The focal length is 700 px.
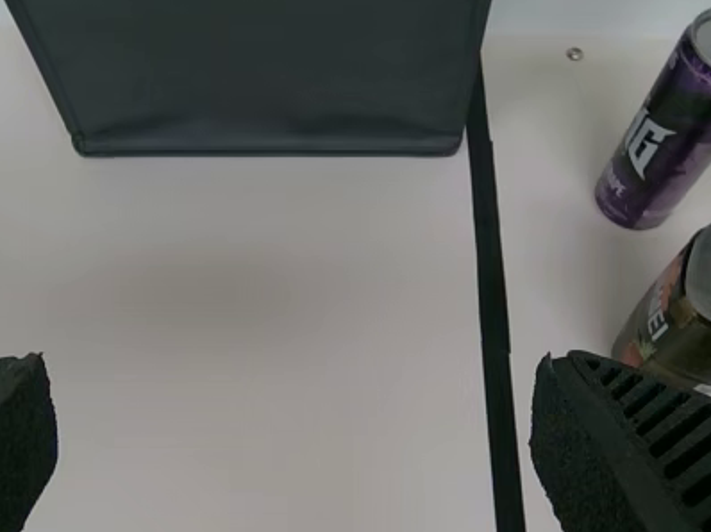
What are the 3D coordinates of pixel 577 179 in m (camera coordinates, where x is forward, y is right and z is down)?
(0.542, 0.168, -0.065)

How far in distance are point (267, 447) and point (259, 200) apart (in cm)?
18.6

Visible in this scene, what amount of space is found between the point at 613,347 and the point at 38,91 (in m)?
0.480

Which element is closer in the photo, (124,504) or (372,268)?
(124,504)

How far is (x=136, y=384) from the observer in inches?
17.67

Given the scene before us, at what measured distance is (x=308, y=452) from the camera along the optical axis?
16.94 inches

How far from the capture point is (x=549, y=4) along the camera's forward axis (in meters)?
0.590

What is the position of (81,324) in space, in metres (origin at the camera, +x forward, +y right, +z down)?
(0.469, -0.185, 0.039)

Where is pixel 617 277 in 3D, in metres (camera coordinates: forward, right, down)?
(0.501, 0.185, 0.009)

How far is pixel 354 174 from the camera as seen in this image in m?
0.537

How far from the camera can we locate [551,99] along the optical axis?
0.580 meters

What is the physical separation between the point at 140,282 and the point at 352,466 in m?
0.195

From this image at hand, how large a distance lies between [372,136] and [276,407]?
0.218m

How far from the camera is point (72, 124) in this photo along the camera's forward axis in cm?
51.6

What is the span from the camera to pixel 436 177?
53.8cm

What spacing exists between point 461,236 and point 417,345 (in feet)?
0.305

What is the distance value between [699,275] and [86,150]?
0.427m

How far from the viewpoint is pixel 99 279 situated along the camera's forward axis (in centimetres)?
48.6

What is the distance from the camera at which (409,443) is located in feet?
1.428

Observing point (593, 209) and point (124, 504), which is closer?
point (124, 504)
